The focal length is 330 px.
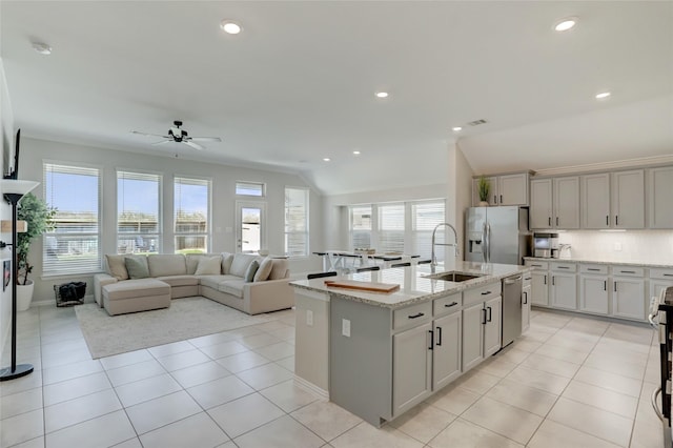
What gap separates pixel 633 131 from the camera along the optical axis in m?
4.60

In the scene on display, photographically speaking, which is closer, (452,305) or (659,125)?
(452,305)

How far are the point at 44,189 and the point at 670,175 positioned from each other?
9.81 meters

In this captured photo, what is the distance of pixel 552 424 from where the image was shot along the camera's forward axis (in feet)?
7.79

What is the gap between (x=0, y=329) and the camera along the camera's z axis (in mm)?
3465

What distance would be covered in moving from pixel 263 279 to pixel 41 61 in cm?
377

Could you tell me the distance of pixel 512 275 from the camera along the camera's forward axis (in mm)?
3627

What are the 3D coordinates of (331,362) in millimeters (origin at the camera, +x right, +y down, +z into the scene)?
(-37, 1092, 2637)

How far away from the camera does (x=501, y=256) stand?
573cm

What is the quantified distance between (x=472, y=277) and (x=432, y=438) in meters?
1.72

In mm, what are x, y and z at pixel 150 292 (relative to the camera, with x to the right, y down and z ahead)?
(-3014, 1119, 5422)

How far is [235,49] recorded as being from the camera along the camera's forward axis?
289cm

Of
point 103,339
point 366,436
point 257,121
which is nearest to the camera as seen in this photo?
point 366,436

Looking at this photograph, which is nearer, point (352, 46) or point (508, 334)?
point (352, 46)

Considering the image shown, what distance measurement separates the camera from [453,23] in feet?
8.20

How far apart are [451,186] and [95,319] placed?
608 cm

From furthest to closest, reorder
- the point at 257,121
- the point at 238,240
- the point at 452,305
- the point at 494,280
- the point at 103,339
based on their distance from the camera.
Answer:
the point at 238,240, the point at 257,121, the point at 103,339, the point at 494,280, the point at 452,305

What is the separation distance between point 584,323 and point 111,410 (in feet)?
19.1

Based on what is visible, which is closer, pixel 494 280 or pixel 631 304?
pixel 494 280

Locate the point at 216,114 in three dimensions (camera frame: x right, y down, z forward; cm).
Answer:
(-165, -151, 459)

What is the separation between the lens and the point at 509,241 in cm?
562

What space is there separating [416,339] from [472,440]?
0.70 m

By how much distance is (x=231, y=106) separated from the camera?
4.30 m
